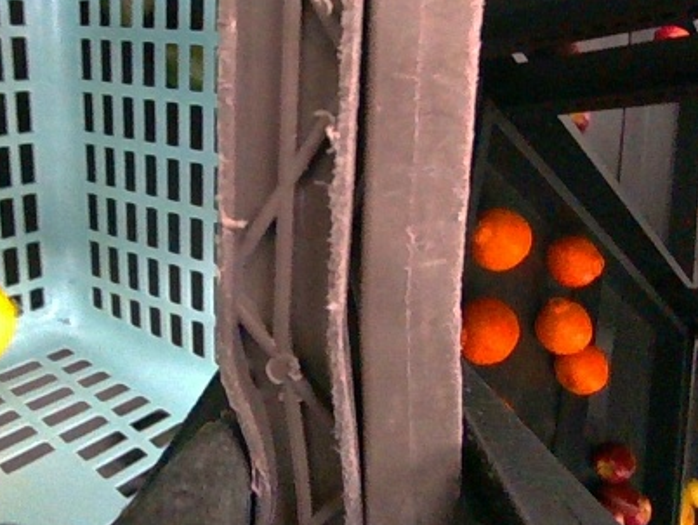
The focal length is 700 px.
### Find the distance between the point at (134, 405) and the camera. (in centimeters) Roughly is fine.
34

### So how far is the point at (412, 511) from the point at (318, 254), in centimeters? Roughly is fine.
3

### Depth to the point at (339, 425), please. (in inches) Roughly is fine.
3

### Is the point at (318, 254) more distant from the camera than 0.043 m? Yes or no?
Yes

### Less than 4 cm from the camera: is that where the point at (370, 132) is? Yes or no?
No

